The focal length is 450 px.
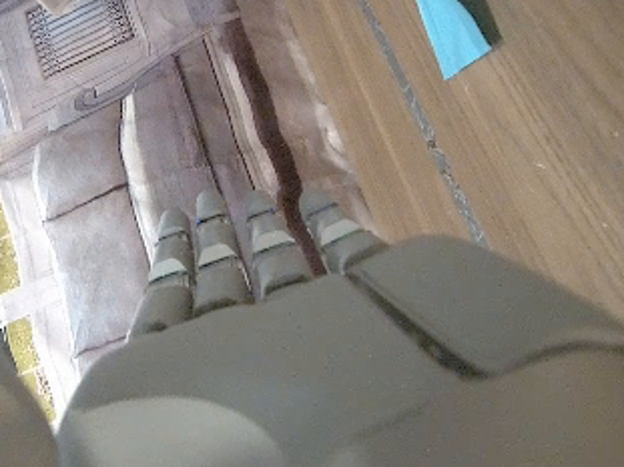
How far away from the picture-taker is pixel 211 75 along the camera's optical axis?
649 mm

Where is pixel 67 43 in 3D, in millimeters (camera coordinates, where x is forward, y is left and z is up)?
(715, 438, 323)

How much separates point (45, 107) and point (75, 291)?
341 millimetres

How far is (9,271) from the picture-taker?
0.581 metres

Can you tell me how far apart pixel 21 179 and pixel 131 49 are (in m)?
0.293

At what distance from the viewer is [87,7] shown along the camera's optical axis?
723mm

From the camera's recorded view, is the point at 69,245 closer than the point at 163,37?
Yes

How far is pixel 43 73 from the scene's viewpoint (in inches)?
27.69

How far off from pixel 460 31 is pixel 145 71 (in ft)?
1.736

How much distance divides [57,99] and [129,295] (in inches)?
15.18

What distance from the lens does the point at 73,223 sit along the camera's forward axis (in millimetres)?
581

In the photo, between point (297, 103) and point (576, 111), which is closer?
point (576, 111)

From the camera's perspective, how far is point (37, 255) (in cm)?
58.1

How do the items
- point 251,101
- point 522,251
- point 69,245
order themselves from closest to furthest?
point 522,251, point 69,245, point 251,101

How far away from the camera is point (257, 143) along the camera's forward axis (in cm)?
64.3

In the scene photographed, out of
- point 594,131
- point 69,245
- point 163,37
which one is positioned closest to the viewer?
point 594,131

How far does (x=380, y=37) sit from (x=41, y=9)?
2.182ft

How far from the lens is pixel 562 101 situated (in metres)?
0.251

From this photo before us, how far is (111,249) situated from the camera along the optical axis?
1.907 feet

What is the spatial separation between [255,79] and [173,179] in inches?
7.53

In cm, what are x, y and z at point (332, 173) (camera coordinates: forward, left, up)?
(66.5, -2.2, 7.9)

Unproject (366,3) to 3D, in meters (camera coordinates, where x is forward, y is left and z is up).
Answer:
(0.422, -0.044, 0.190)
